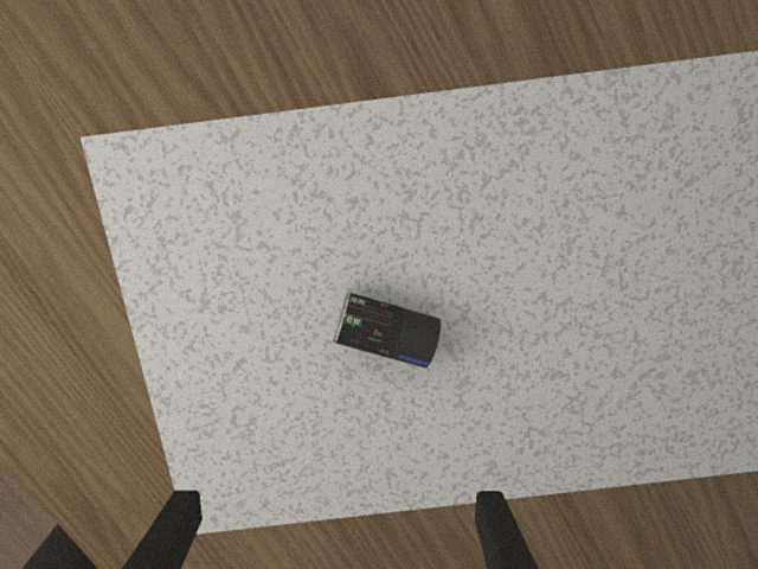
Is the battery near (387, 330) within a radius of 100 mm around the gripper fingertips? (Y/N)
N.
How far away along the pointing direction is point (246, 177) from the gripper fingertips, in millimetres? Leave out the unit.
203
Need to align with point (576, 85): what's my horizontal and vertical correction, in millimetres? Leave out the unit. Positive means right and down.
(129, -125)
